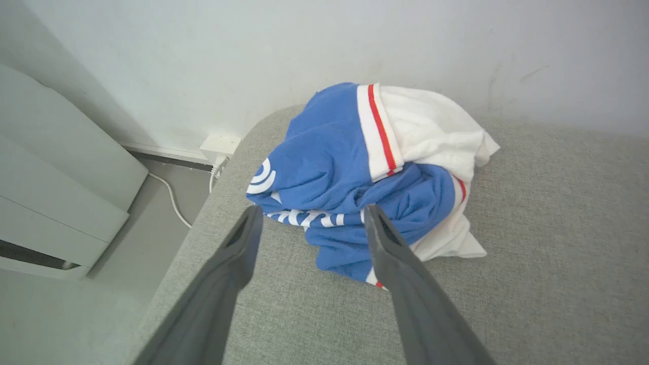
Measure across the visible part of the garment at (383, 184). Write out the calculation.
True size ≈ 15.9 cm
Edge pixels: (258, 170), (467, 194)
Apparent size = √((467 − 258)² + (194 − 170)²) = 210 px
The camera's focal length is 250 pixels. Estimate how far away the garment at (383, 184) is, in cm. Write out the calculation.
Distance from the camera = focal length × true size / apparent size = 250 × 15.9 / 210 = 18.9 cm
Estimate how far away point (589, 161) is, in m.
0.21
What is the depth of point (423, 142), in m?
0.17
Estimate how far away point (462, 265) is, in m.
0.17
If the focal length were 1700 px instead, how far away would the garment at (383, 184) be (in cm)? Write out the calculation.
Distance from the camera = focal length × true size / apparent size = 1700 × 15.9 / 210 = 128.7 cm
